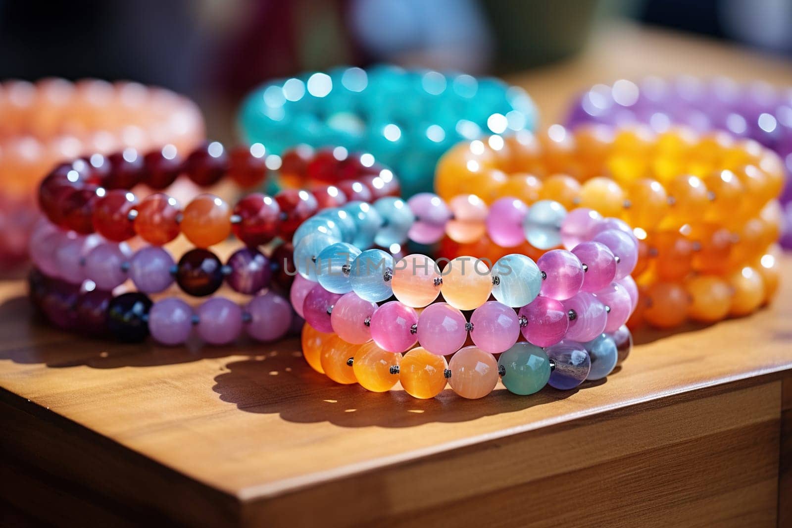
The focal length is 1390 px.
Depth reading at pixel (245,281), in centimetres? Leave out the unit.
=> 28.9
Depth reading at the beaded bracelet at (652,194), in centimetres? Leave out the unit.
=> 29.3
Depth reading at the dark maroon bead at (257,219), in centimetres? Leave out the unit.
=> 28.7
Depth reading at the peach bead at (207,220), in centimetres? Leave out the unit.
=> 28.6
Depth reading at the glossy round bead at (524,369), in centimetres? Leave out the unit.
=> 25.7
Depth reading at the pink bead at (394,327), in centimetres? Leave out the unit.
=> 25.7
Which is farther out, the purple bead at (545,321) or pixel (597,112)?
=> pixel (597,112)
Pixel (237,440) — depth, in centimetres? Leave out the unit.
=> 24.3
